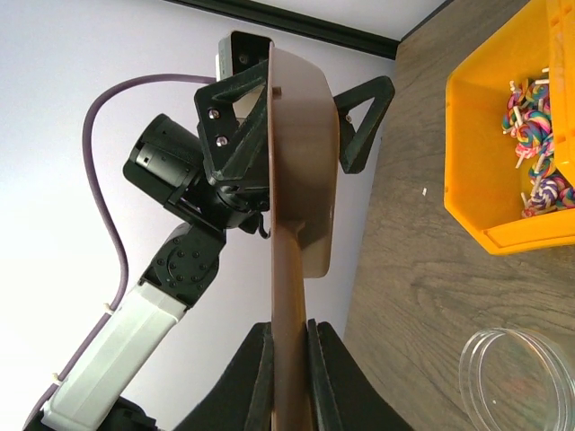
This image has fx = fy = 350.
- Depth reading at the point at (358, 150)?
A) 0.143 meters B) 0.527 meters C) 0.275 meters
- C) 0.275 meters
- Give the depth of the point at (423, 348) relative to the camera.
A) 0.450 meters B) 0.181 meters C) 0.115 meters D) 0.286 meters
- A) 0.450 meters
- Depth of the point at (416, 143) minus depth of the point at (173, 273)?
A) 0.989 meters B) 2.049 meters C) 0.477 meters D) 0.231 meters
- D) 0.231 meters
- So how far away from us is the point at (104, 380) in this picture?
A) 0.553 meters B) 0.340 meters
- B) 0.340 meters
